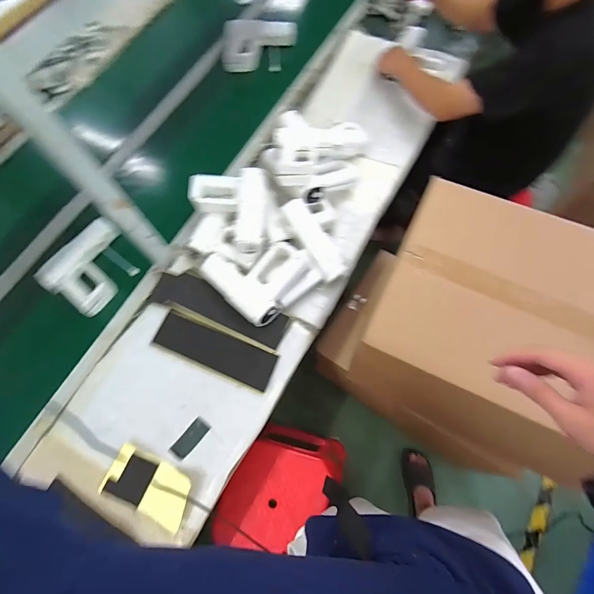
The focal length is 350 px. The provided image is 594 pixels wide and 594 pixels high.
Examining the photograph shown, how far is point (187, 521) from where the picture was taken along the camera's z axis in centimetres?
70.6

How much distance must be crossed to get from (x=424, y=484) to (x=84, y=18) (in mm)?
2084

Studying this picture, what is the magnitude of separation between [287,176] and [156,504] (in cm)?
79.9

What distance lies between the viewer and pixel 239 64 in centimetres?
116.3

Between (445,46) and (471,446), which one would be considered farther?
(471,446)

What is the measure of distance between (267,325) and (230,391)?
0.571 feet

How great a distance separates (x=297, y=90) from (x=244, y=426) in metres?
1.037

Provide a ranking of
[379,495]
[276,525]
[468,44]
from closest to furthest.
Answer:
1. [276,525]
2. [468,44]
3. [379,495]

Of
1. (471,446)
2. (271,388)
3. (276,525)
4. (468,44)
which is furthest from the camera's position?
(471,446)

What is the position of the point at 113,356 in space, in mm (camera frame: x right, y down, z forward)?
(-442, 143, 842)

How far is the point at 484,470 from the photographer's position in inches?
51.27

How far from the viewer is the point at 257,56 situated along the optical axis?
1.179 metres

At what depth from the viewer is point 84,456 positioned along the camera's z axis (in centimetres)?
79.7

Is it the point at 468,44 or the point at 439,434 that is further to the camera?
the point at 439,434

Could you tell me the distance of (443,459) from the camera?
1435 millimetres

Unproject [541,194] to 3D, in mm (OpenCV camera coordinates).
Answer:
(1213, -509, 1734)

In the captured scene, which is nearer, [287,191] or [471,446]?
[287,191]

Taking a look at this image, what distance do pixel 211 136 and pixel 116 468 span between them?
3.560 ft

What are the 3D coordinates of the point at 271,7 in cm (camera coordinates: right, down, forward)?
(-10.1, -115.2, 139.3)

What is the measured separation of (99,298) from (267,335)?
43.9 cm

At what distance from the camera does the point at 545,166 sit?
1.068 m

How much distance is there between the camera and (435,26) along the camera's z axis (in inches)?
47.83

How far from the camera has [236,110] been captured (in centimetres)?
125.0
